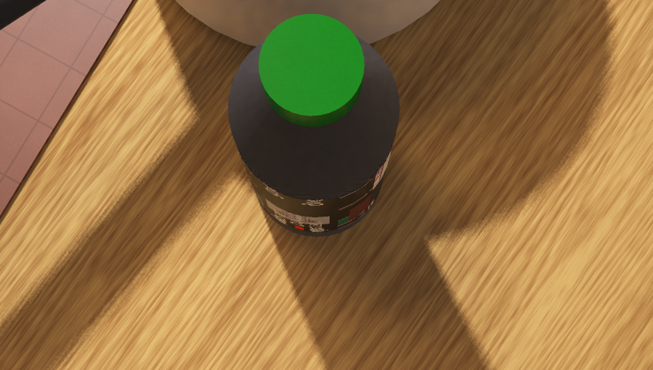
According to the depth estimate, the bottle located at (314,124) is 12.1 inches from the camera.
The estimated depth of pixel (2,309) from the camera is 17.5 inches.
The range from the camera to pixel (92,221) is 17.8 inches.
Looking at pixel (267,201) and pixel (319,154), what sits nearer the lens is pixel (319,154).
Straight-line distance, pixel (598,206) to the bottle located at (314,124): 7.5 inches.
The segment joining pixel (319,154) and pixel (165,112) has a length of 6.0 inches.
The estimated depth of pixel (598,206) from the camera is 17.8 inches.
